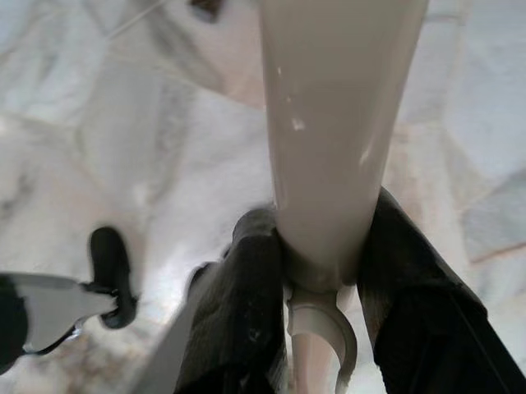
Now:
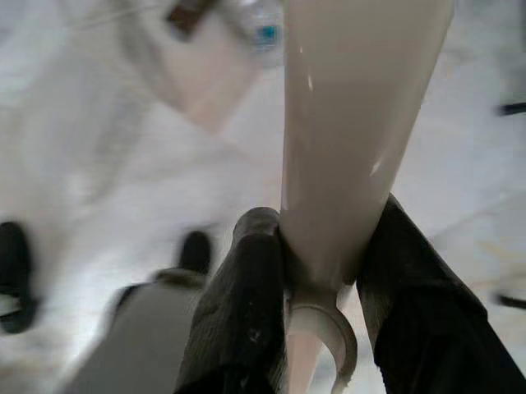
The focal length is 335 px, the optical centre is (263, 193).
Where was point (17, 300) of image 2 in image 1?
[115, 298]
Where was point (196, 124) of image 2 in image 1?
[241, 103]
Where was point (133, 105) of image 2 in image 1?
[178, 98]
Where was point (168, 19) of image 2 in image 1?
[193, 3]
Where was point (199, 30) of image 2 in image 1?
[226, 6]
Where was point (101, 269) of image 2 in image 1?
[180, 261]
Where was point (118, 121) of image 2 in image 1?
[168, 116]
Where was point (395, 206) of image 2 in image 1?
on the gripper
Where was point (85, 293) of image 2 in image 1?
[170, 285]
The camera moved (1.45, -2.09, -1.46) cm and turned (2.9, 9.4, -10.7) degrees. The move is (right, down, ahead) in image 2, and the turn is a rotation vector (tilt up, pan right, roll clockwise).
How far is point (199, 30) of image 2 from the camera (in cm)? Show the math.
Same point in image 1: (226, 6)
Lens distortion: small
Without the rotation = (226, 6) rotated by (-2.9, -9.4, 10.7) degrees = (205, 15)
Parallax in y = 15 − 30 = -15 px
Pixels from centre = 15 − 193 = -178 px
Depth = (focal length × move down − pixels from centre × move ahead) / parallax = (335 × (-2.09) − (-178) × (-1.46)) / (-15) = (-700.15 − 259.88) / (-15) = -960.03 / (-15) = 64.0 cm
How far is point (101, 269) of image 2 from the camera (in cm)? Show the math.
Same point in image 1: (180, 261)
Lens distortion: small
Without the rotation = (180, 261) rotated by (-2.9, -9.4, 10.7) degrees = (104, 260)
Parallax in y = 260 − 269 = -9 px, too small to triangulate
Depth ≈ 63.6 cm
